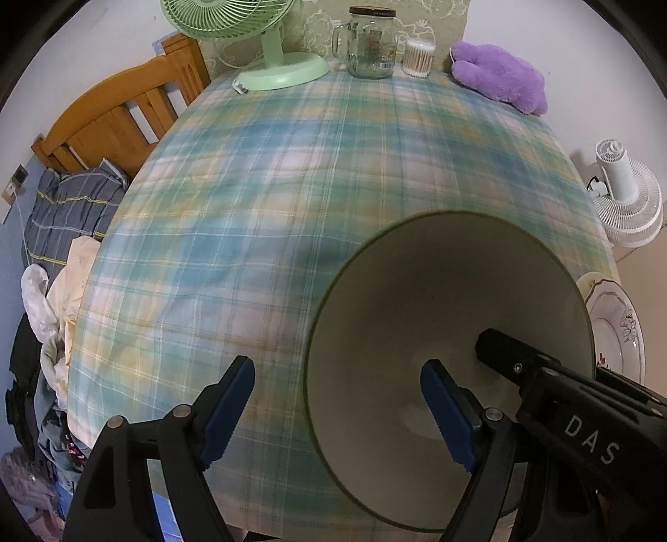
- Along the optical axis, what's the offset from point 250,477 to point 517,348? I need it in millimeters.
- Around -46 millimeters.
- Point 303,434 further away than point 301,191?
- No.
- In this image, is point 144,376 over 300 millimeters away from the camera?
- No.
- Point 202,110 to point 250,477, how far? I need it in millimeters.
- Around 483 millimeters.
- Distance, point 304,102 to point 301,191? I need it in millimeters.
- Around 183 millimeters.
